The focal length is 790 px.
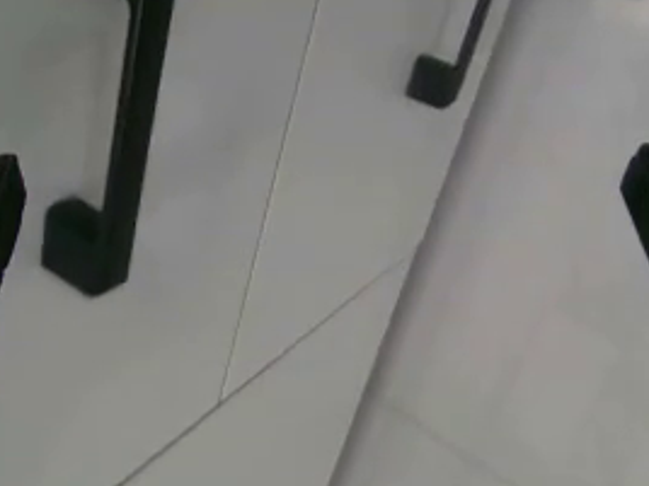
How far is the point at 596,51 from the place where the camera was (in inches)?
21.10

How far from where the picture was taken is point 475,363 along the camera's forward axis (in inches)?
26.59

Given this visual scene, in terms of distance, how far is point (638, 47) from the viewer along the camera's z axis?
52.4cm

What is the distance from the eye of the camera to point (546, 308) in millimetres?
625

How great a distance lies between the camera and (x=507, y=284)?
0.632 metres

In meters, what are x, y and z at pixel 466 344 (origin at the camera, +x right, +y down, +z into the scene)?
(0.116, 0.085, 0.666)

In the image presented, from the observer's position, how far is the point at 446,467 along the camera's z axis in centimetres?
73.1

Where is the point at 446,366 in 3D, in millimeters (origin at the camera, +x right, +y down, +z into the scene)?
(101, 104, 673)

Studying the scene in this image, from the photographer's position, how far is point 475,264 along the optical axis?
0.628 metres

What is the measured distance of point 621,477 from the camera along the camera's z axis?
64.3cm

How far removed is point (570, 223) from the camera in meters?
0.590
